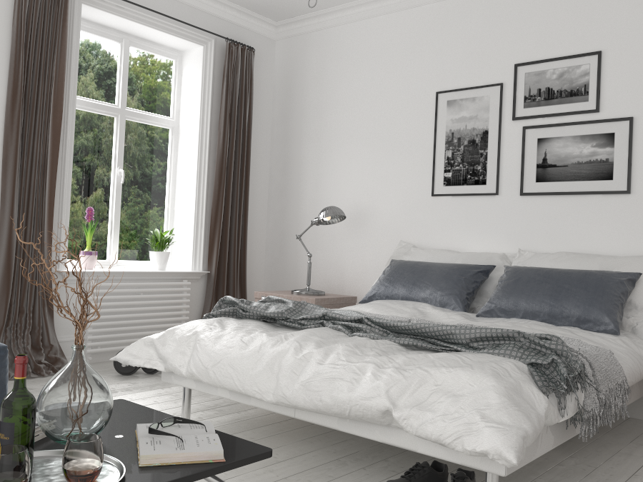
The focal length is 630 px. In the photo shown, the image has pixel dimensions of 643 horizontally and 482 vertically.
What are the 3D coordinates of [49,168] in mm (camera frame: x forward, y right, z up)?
(4335, -1847, 496)

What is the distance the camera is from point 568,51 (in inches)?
167

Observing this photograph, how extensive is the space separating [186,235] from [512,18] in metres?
3.13

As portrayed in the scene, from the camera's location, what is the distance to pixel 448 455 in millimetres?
2183

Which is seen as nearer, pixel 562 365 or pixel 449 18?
pixel 562 365

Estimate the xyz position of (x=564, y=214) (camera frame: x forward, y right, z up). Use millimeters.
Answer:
(4217, 1626, 177)

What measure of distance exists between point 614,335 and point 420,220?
75.1 inches

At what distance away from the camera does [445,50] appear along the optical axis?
4853mm

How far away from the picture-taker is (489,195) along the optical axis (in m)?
4.56

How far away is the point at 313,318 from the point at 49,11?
2.87 m

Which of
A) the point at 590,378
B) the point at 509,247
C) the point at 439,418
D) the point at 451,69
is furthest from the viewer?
the point at 451,69

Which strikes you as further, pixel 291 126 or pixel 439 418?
pixel 291 126

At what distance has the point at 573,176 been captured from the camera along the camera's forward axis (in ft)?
13.7

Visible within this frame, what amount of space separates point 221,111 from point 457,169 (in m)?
2.10

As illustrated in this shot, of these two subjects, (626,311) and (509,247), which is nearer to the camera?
(626,311)

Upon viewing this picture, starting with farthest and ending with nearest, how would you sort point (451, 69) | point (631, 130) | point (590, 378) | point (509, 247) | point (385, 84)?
point (385, 84) > point (451, 69) > point (509, 247) > point (631, 130) > point (590, 378)

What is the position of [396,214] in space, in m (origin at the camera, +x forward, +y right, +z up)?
(5.09, 0.60, 0.21)

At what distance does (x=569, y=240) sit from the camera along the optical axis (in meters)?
4.19

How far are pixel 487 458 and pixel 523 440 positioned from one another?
0.62ft

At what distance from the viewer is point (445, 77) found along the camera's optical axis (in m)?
4.84

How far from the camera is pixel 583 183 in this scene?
4135 mm

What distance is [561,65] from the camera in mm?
4256

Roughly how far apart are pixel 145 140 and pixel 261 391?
3377 mm
